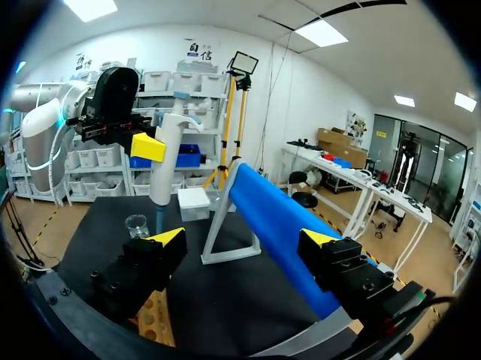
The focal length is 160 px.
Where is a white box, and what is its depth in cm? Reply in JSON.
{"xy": [193, 200], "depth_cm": 52.9}
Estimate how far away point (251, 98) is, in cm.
227.2
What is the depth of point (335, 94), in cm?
290.2
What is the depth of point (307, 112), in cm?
276.8
